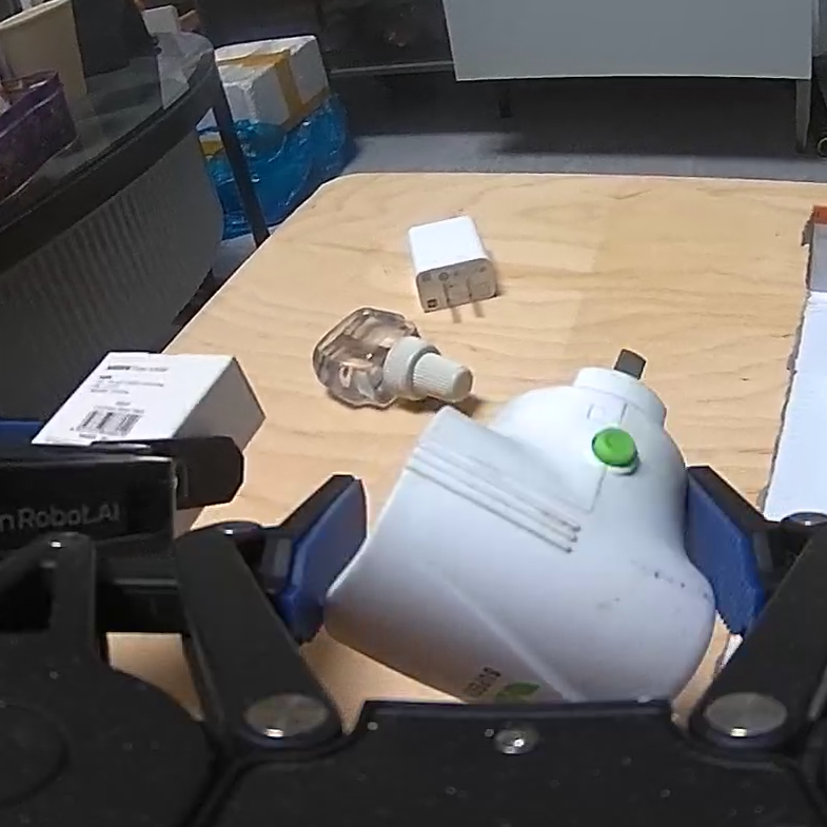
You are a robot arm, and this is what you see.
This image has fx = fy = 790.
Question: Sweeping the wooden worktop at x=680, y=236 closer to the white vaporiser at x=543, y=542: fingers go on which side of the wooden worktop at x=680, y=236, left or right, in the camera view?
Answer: right

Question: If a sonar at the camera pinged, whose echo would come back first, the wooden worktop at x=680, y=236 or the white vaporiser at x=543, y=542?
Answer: the white vaporiser

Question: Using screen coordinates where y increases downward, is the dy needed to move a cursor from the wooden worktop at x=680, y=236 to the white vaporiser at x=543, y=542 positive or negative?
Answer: positive

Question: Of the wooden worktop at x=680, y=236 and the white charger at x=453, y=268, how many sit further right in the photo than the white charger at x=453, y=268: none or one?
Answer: one

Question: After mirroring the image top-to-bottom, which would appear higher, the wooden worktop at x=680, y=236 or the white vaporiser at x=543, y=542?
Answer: the white vaporiser

